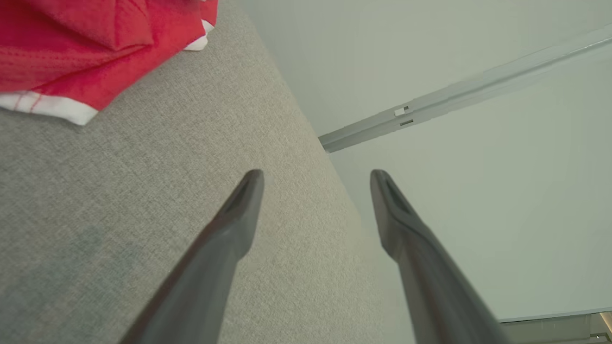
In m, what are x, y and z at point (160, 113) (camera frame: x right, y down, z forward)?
(-0.098, -0.040, 0.178)

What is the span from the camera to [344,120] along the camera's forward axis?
67.3cm

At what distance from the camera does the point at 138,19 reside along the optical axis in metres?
0.135

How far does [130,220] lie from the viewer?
14.5 centimetres

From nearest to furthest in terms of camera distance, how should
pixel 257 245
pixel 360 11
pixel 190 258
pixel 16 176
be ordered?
pixel 190 258 < pixel 16 176 < pixel 257 245 < pixel 360 11

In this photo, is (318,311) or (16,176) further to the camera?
(318,311)

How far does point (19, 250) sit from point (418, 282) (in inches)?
6.00

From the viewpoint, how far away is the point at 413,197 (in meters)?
0.709

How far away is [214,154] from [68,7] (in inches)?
4.77

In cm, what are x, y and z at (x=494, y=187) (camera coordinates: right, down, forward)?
(45.6, 3.8, 63.1)

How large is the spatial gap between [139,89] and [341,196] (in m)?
0.315

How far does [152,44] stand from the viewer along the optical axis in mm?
150

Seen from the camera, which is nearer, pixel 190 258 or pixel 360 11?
pixel 190 258

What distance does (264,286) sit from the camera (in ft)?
0.714

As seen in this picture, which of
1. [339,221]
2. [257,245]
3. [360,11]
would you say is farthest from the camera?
[360,11]

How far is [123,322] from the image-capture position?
131 mm

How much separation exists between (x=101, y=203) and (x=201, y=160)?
0.237 ft

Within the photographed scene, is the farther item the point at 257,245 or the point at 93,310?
the point at 257,245

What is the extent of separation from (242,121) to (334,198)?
195mm

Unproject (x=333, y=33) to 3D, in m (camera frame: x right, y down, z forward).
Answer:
(0.061, -0.303, 0.568)

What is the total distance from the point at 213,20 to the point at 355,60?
42.5cm

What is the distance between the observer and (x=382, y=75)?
1.920 ft

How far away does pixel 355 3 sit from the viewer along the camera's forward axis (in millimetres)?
529
